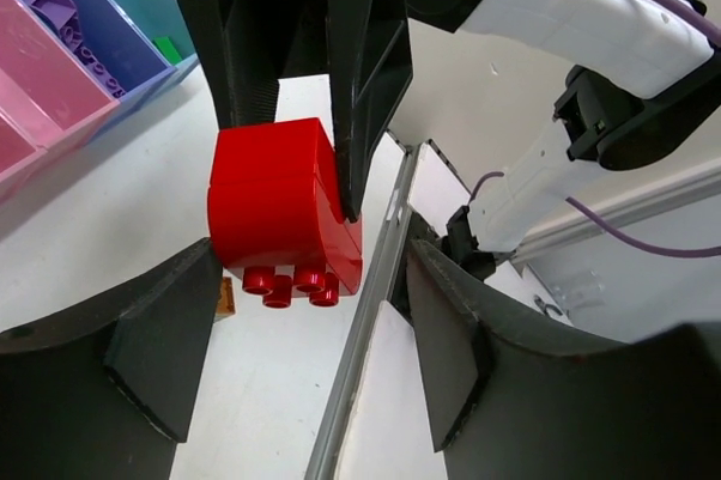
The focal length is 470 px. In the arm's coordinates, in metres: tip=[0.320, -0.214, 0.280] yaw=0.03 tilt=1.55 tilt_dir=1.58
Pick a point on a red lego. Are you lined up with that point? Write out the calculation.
Red lego: at (280, 211)
Where the gripper would land if it went straight down: (311, 250)
Error right in the picture: about -0.024 m
Error up in the picture: about -0.005 m (as if seen from straight overhead; perspective puts the point's pixel above the landing spot)
Picture right, in the arm's axes = (cos(yaw), sin(yaw)) = (cos(0.03), sin(0.03)) = (1.000, 0.030)
Picture up, in the arm's axes = (-sin(yaw), cos(yaw)) = (-0.030, 1.000)
Move = error right * picture right + error up * picture up = -0.024 * (1.000, 0.030) + (-0.005) * (-0.030, 1.000) = (-0.024, -0.006) m
Goal = tip + move = (0.320, -0.214) + (-0.024, -0.006) = (0.296, -0.220) m
Distance to move = sqrt((-0.024)^2 + (-0.006)^2) = 0.025 m
Lined up (within 0.02 m)? 0.025 >= 0.02, so no
